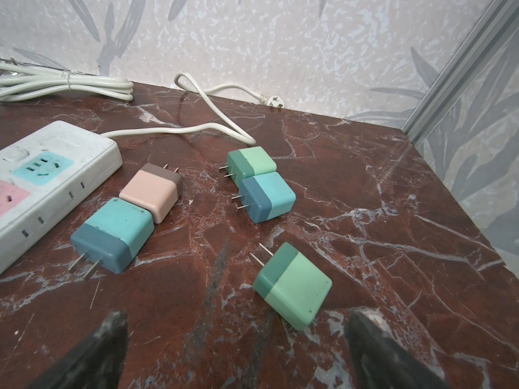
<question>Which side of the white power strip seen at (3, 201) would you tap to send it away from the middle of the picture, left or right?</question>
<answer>right</answer>
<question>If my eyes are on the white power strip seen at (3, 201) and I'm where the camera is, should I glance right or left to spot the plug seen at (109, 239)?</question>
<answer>right</answer>
